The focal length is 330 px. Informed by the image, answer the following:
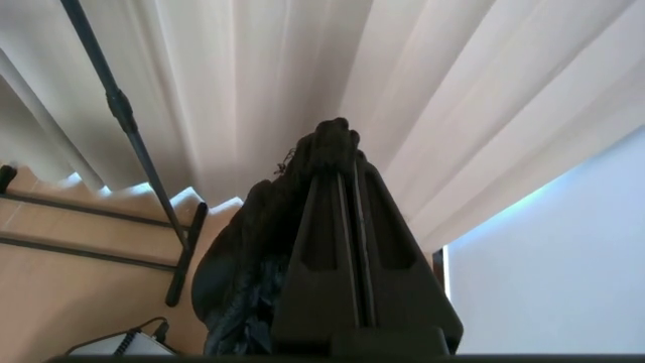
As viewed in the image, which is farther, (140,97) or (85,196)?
(85,196)

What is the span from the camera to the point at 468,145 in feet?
2.694

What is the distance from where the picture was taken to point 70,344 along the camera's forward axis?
1049 millimetres

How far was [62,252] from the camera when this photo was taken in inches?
46.35

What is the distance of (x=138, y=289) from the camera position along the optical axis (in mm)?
1166

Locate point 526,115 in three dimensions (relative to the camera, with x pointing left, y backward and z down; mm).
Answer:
(-448, -712, -143)

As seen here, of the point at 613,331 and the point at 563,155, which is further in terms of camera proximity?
the point at 563,155

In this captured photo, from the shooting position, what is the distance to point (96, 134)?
3.345 feet

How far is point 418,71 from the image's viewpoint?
2.152 feet

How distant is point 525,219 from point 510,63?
1.814 feet

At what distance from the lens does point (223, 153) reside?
3.560ft

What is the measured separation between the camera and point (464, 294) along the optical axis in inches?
47.12

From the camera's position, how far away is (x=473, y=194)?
1.015m

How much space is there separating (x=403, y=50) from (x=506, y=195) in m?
0.604

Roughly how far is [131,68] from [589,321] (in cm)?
121.9

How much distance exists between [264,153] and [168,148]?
37.8 centimetres

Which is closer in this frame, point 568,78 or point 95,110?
point 568,78

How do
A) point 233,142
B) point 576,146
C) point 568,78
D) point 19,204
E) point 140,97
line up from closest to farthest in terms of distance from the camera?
point 568,78
point 576,146
point 140,97
point 233,142
point 19,204

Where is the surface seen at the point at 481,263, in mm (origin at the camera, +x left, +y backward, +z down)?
(-555, -1136, 287)

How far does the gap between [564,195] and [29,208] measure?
70.58 inches

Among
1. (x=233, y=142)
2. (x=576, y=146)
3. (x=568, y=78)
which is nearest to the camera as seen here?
(x=568, y=78)

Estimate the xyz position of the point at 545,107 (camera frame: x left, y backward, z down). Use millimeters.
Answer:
(-474, -688, -156)

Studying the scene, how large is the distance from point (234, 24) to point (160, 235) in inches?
35.99
